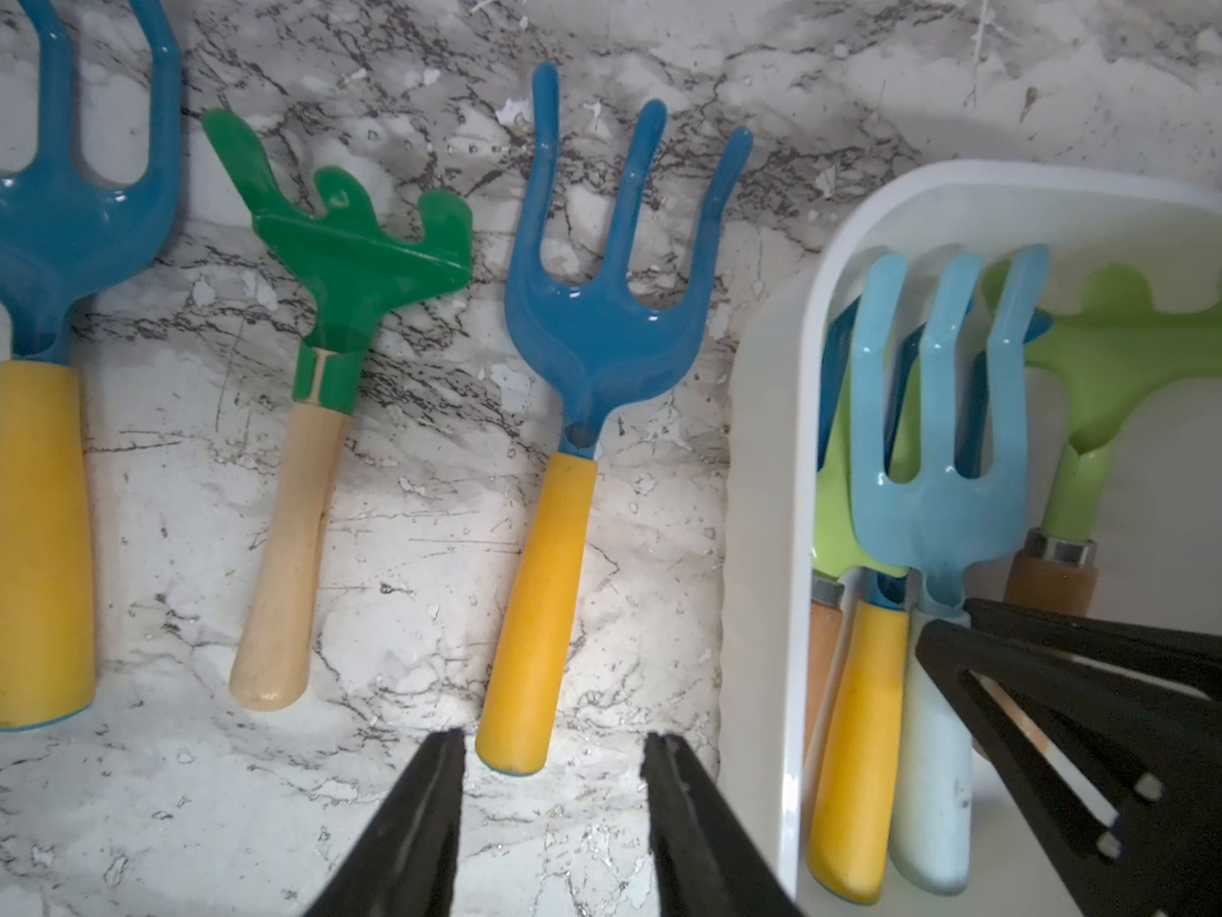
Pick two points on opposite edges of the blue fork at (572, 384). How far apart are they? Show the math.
Physical size: about 21.0 cm
Edge pixels: (478, 753), (644, 106)
Apparent size = sqrt((644 - 478)^2 + (753 - 106)^2) = 668 px
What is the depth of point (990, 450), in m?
0.178
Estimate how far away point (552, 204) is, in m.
0.186
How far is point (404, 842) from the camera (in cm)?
6.7
